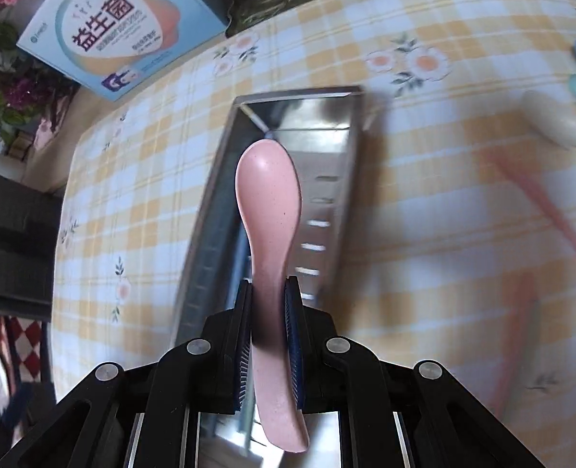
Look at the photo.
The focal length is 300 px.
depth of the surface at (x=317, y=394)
2.7 inches
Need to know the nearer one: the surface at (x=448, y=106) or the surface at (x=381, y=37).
the surface at (x=448, y=106)
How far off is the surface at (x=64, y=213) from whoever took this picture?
14.9 inches
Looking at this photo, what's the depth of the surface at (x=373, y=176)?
7.4 inches
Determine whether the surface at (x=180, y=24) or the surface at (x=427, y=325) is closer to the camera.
the surface at (x=427, y=325)
